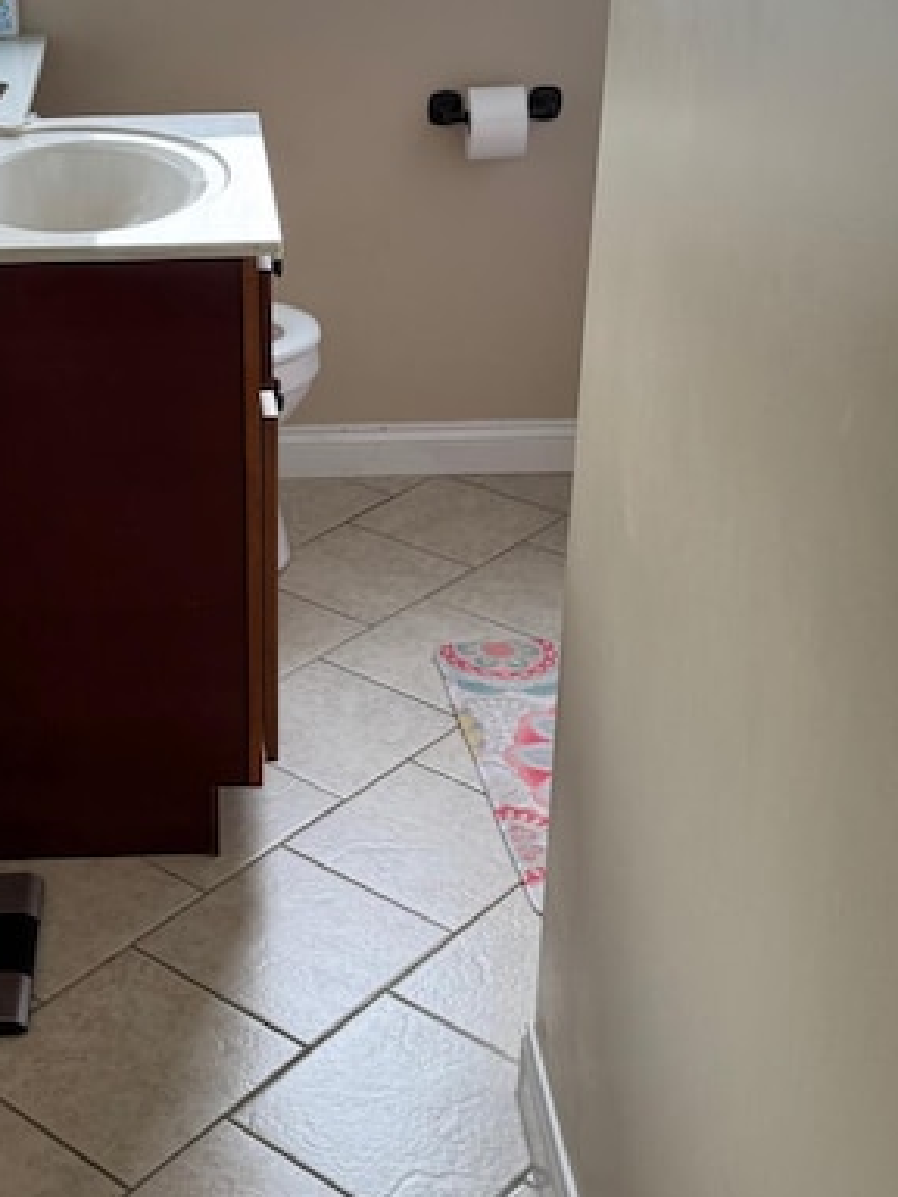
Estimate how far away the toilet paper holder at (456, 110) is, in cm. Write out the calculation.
Opposite edges: (426, 109), (563, 104)
Actual size ≈ 25.1 cm
Size in the image = √((563 - 426)² + (109 - 104)²) = 137 px
Focal length ≈ 1930 px
Depth = focal length · actual size / size in the image = 1930 · 25.1 / 137 = 353.6 cm
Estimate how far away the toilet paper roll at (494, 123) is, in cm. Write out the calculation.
Opposite edges: (498, 86), (498, 160)
Actual size ≈ 13.5 cm
Size in the image = 160 - 86 = 74 px
Depth = focal length · actual size / size in the image = 1930 · 13.5 / 74 = 352.1 cm
